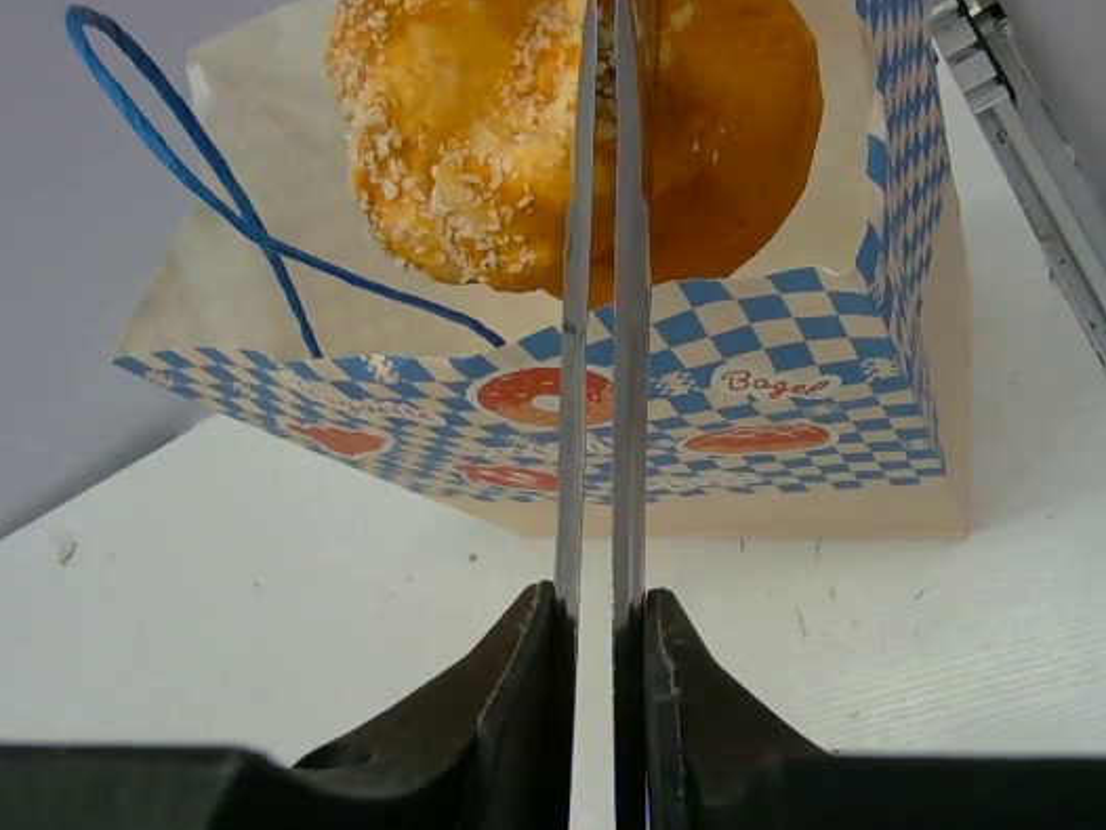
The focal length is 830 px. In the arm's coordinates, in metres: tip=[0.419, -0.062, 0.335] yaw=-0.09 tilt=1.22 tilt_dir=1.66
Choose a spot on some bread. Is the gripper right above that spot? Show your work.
Bread: pixel (457, 87)
Going straight down, the gripper lands at: (899, 708)
Error right in the image ≈ -0.029 m
Error up in the image ≈ 0.114 m
Image right, in the arm's axes = (cos(yaw), sin(yaw)) = (cos(-0.09), sin(-0.09)) = (0.996, -0.090)
Image up, in the arm's axes = (-sin(yaw), cos(yaw)) = (0.090, 0.996)
Move = error right * image right + error up * image up = -0.029 * (0.996, -0.090) + 0.114 * (0.090, 0.996) = (-0.019, 0.116) m
Goal = tip + move = (0.419, -0.062) + (-0.019, 0.116) = (0.400, 0.054) m
Length of the move = sqrt((-0.019)^2 + 0.116^2) = 0.118 m
Lined up (within 0.02 m)? 0.118 >= 0.02, so no
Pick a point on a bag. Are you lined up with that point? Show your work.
Bag: pixel (808, 370)
Going straight down, the gripper lands at: (899, 708)
Error right in the image ≈ 0.020 m (measured in the arm's xy plane; from this camera angle, the point appears left of the landing spot)
Error up in the image ≈ 0.081 m
Image right, in the arm's axes = (cos(yaw), sin(yaw)) = (cos(-0.09), sin(-0.09)) = (0.996, -0.090)
Image up, in the arm's axes = (-sin(yaw), cos(yaw)) = (0.090, 0.996)
Move = error right * image right + error up * image up = 0.020 * (0.996, -0.090) + 0.081 * (0.090, 0.996) = (0.027, 0.079) m
Goal = tip + move = (0.419, -0.062) + (0.027, 0.079) = (0.446, 0.017) m
Length of the move = sqrt(0.027^2 + 0.079^2) = 0.083 m
Lined up (within 0.02 m)? 0.083 >= 0.02, so no
